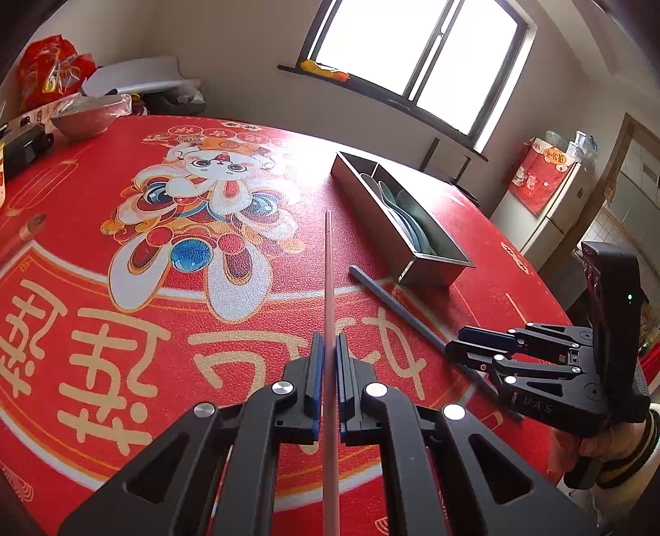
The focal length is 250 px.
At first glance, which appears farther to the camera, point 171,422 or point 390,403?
point 171,422

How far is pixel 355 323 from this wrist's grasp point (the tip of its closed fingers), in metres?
0.06

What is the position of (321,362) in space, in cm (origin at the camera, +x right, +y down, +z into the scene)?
(-0.3, 3.6, 9.9)

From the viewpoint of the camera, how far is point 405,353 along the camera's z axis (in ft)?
0.59

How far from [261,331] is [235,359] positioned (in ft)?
0.09

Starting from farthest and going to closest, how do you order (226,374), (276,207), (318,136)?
1. (318,136)
2. (276,207)
3. (226,374)

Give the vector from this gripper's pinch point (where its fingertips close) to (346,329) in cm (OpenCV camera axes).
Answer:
(1.3, 0.4, 4.8)

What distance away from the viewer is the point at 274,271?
196 mm

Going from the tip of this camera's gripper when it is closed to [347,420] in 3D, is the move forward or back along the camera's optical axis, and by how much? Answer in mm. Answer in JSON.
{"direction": "back", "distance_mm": 61}

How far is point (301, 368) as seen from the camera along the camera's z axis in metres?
0.09

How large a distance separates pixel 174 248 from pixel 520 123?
2.28 meters

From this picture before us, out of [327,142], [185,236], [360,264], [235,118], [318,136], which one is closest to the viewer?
[185,236]

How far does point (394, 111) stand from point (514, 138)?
1.11 meters

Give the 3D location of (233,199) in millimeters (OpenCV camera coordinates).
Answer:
(-102, -81, 253)

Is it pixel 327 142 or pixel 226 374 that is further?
pixel 327 142

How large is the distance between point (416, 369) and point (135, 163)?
1.320 feet

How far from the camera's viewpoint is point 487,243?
18.60 inches

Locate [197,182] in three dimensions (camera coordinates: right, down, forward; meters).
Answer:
(-0.154, -0.109, 0.257)

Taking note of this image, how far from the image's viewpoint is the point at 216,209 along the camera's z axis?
23.0cm

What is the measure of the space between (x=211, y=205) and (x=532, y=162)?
212.6 cm

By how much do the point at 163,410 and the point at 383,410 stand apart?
10.6cm

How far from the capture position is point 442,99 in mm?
1285

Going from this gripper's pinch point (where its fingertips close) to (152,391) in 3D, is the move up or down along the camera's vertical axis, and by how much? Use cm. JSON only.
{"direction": "down", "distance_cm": 2.6}

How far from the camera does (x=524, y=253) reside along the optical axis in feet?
4.67

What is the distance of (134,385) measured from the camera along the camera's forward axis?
0.315 feet

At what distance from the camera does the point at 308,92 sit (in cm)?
104.5
